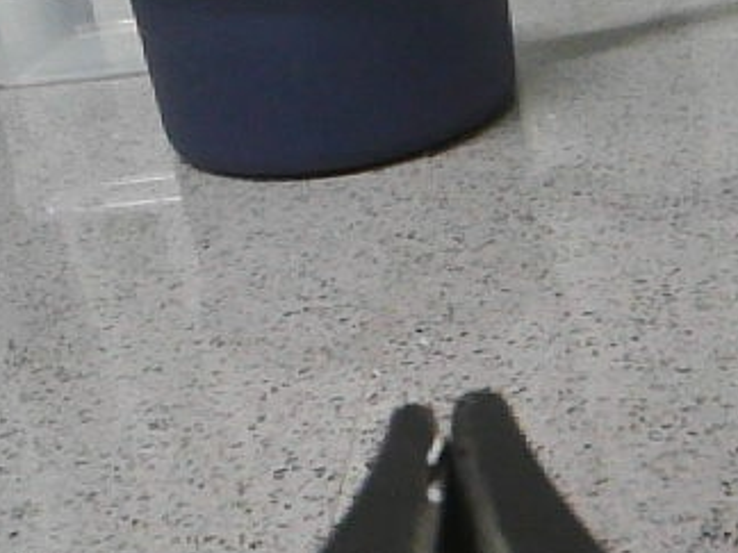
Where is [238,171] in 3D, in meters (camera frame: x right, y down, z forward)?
(-0.052, -0.042, 0.450)

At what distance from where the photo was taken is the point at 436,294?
1.122 feet

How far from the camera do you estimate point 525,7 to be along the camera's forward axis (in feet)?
2.039

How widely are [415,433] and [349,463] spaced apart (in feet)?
0.568

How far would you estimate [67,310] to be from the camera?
0.376 m

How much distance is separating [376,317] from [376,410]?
48 millimetres

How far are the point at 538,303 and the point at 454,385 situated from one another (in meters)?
0.044

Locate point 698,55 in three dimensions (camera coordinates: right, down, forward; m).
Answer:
(0.151, -0.101, 0.500)

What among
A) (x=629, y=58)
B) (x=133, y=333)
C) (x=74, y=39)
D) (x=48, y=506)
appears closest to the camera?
(x=48, y=506)

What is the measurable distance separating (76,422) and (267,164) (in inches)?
6.12

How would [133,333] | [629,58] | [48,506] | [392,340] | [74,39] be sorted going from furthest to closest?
[74,39] → [629,58] → [133,333] → [392,340] → [48,506]

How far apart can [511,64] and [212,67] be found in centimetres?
12.7

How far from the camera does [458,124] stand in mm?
443

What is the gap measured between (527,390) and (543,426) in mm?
17

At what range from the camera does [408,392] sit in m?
0.297

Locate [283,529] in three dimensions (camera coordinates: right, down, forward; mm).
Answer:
(-19, 56, 259)

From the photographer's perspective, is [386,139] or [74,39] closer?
[386,139]

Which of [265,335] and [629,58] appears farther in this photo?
[629,58]

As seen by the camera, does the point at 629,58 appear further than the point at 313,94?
Yes

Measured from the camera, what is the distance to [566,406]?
280 millimetres

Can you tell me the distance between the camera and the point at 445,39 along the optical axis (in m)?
0.425

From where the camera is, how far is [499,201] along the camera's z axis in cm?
39.4

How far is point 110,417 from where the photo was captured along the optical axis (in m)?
0.313
